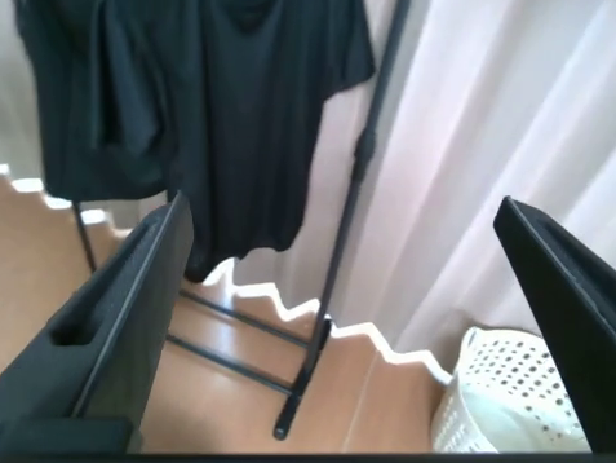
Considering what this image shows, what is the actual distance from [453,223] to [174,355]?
838 mm

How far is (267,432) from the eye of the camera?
1.072 meters

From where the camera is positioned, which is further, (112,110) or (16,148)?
(16,148)

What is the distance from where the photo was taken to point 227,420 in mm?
1079

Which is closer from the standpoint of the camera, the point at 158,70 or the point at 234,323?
the point at 158,70

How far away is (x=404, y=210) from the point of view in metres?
1.011

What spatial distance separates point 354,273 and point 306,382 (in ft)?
1.096

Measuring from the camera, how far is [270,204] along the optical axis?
1.008m

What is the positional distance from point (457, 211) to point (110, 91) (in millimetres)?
723

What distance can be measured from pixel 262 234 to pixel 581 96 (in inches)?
28.67

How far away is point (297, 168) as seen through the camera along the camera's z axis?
2.999 ft

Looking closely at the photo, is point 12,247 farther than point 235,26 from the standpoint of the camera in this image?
Yes

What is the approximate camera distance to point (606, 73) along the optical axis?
643mm

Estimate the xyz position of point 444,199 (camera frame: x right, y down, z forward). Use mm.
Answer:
(310, -72, 938)

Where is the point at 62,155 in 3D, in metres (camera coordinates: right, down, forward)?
(-0.440, -0.136, 0.744)

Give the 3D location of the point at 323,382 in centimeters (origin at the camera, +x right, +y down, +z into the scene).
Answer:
(4.4, 43.1, 118.7)

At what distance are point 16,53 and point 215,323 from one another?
91.5cm

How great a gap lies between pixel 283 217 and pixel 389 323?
20.06 inches

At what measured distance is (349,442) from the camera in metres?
1.081

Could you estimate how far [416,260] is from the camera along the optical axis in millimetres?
1083

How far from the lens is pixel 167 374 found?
45.26 inches
